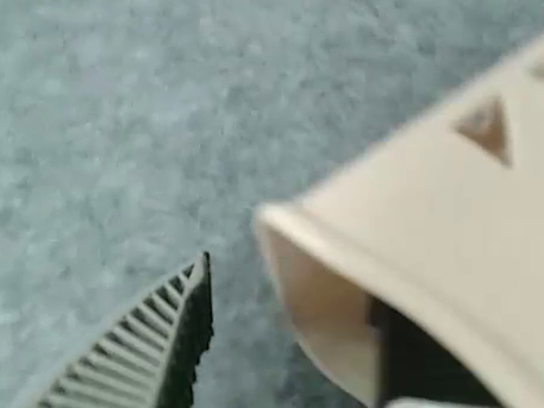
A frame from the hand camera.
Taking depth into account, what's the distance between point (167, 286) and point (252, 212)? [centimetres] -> 5.1
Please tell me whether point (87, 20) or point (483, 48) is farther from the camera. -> point (87, 20)
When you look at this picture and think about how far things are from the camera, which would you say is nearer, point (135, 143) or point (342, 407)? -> point (342, 407)
